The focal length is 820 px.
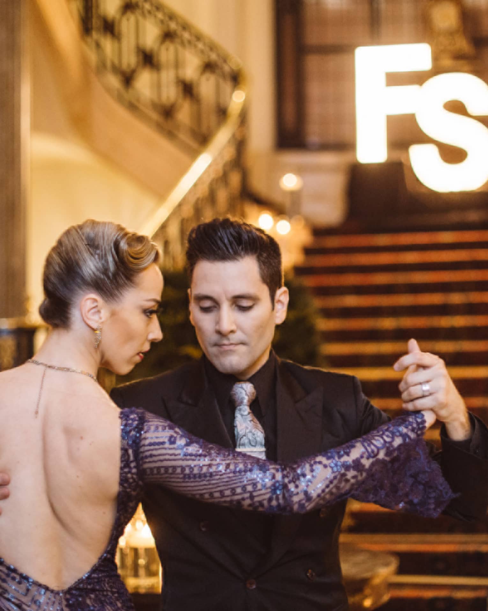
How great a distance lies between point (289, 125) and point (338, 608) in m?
10.2

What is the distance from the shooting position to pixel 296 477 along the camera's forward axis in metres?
1.80

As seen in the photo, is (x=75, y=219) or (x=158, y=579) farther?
(x=75, y=219)

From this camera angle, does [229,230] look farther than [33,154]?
No

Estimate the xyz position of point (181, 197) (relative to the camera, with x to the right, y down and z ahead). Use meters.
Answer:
(-0.54, -0.93, 7.04)

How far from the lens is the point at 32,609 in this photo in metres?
1.77

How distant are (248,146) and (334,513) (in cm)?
990

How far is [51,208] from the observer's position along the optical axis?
37.4 ft

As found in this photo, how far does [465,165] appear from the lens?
5320 millimetres

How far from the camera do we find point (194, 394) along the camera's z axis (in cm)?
219

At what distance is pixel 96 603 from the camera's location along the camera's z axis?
1.82 meters

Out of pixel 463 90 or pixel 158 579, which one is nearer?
pixel 158 579

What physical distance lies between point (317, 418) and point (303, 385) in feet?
0.43

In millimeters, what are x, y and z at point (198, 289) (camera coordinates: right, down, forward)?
(-117, -42, 2082)

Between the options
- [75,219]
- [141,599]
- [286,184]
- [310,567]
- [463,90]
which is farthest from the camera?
[75,219]

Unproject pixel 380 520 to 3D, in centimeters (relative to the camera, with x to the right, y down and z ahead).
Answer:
(91, 143, 543)

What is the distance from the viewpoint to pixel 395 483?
1.97 metres

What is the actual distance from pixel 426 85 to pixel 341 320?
137 inches

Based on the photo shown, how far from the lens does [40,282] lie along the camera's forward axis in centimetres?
1083

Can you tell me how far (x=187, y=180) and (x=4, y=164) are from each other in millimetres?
1571

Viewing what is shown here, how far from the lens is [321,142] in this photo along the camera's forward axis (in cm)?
1178

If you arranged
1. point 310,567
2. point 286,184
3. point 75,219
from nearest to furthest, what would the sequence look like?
1. point 310,567
2. point 286,184
3. point 75,219

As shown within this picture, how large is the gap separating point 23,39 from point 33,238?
5015 mm
